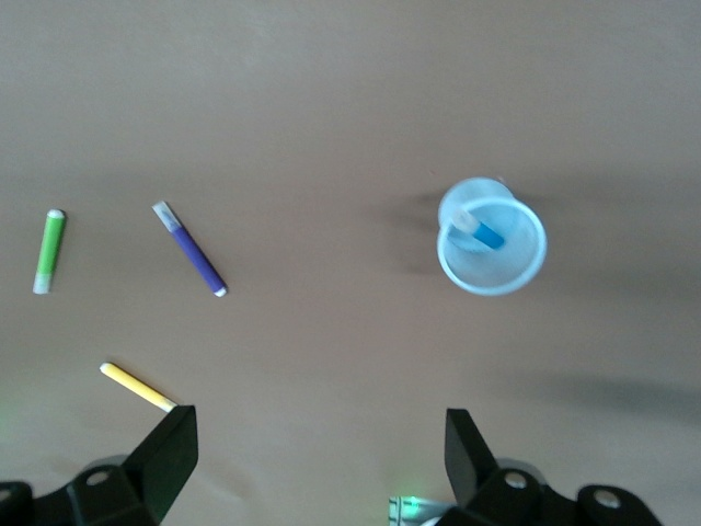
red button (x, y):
red button not found
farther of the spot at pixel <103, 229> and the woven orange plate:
not in the image
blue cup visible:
yes
